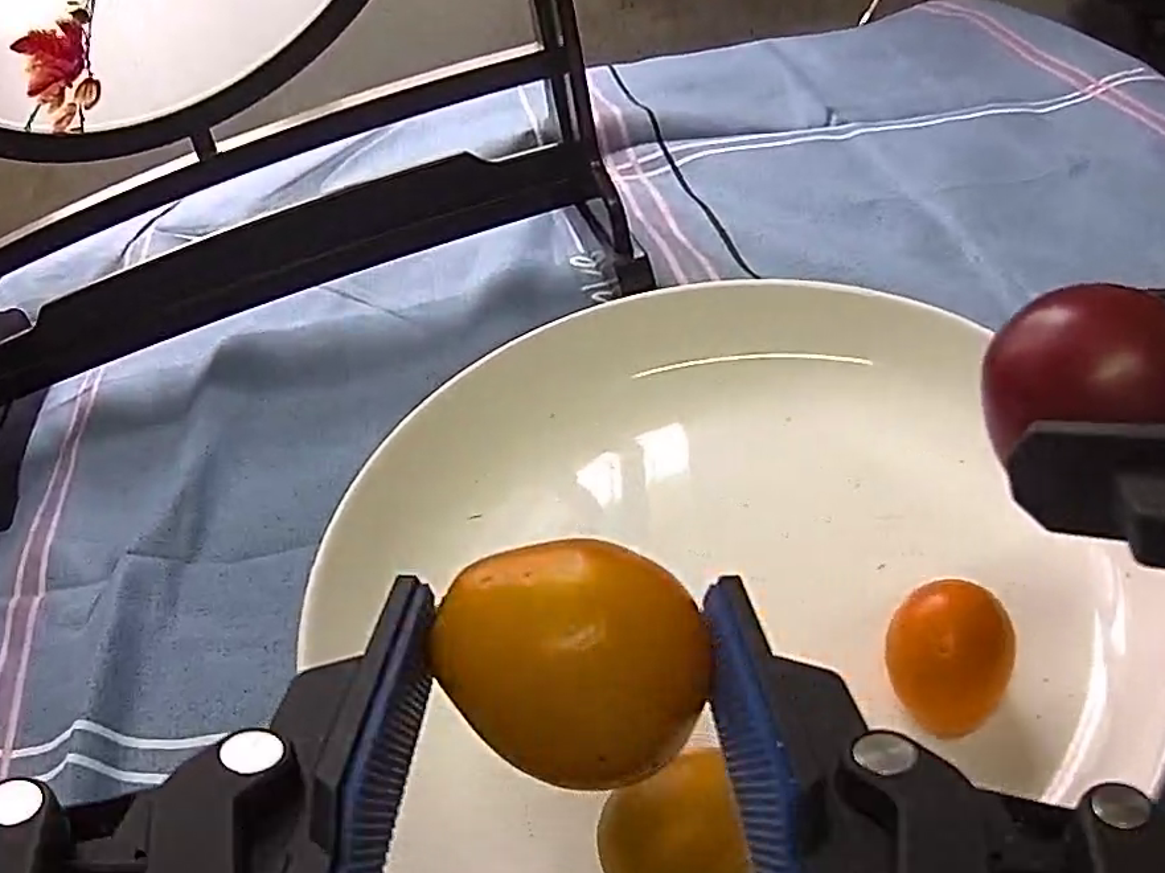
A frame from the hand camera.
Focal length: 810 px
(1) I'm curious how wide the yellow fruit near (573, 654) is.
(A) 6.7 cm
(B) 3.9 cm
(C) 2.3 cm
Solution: B
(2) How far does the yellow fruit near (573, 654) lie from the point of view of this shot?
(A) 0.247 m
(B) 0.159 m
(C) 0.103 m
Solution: C
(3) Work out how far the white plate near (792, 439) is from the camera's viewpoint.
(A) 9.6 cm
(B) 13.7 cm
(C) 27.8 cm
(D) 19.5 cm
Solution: C
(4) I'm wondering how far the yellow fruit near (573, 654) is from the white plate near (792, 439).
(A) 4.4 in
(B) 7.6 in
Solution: B
